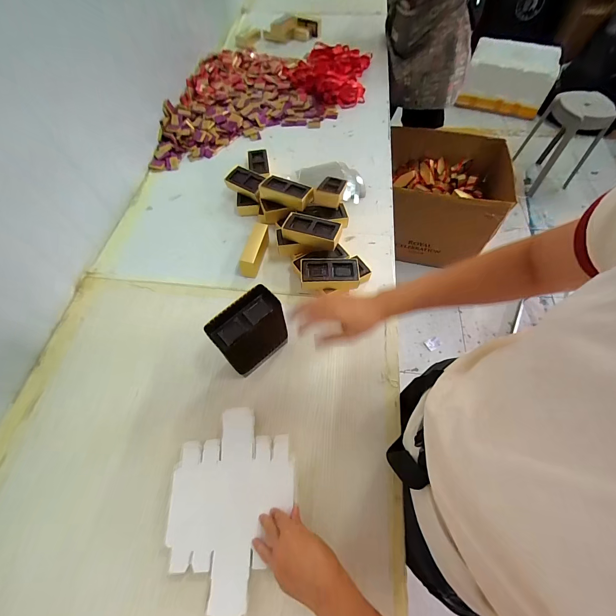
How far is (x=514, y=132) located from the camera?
2.196 meters

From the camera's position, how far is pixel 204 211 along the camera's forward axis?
2.544 ft

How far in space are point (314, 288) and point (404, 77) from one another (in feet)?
3.810

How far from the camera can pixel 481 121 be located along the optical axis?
2161 mm

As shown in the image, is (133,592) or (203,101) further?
(203,101)

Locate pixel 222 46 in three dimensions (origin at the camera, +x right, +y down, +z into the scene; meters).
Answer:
(-0.318, -0.970, 1.114)

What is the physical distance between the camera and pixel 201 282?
2.177 feet

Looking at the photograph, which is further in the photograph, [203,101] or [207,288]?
[203,101]

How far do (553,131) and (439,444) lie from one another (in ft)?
7.856

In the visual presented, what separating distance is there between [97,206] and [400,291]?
69.6 centimetres

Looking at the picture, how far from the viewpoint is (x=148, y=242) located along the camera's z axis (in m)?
0.742

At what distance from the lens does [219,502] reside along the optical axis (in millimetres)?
453

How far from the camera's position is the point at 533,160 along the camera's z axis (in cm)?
190.9

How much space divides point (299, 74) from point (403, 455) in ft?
3.865

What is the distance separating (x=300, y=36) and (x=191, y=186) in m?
0.993

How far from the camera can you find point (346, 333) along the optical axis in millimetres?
434

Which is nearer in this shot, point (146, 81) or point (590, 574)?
point (590, 574)

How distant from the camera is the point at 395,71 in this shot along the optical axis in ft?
3.988

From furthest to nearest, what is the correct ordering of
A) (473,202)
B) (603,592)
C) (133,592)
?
(473,202)
(133,592)
(603,592)

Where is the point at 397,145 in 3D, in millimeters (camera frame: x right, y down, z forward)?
(444, -806, 1485)

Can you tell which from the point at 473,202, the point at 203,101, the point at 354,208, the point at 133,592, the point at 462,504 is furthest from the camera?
the point at 473,202

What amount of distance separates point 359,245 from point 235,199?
13.60 inches

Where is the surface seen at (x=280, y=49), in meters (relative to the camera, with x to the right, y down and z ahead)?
(-0.120, -1.123, 1.305)
